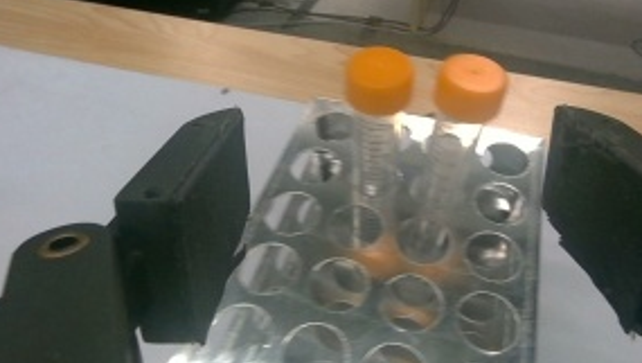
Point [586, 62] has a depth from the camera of 1.45 m.
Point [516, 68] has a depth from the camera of 1.44 m.
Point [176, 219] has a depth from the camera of 0.07 m.
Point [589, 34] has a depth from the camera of 1.54 m.
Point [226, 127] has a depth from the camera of 0.09 m.
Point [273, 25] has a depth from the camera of 1.63 m.
